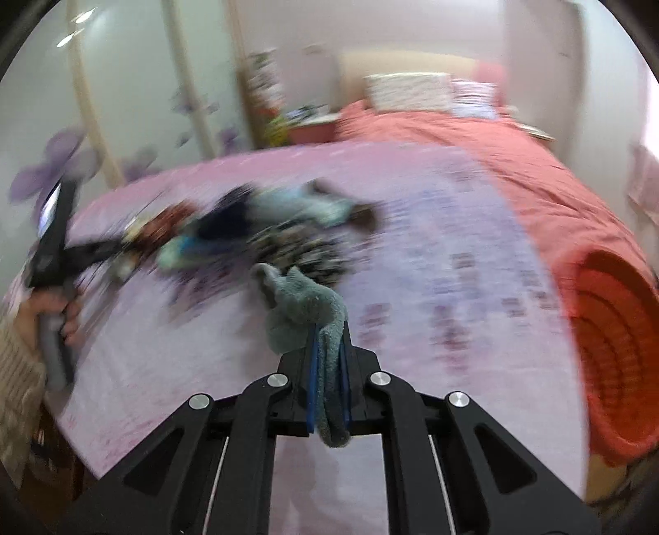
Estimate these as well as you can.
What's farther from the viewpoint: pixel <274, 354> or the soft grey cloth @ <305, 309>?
Pixel <274, 354>.

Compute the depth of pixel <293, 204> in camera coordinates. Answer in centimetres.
24.6 centimetres.

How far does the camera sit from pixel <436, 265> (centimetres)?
21.1 centimetres.

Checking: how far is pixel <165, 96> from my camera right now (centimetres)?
96.9 centimetres.

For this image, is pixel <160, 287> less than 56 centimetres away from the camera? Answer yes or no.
Yes.

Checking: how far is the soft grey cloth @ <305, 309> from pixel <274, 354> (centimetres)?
6.2 centimetres.

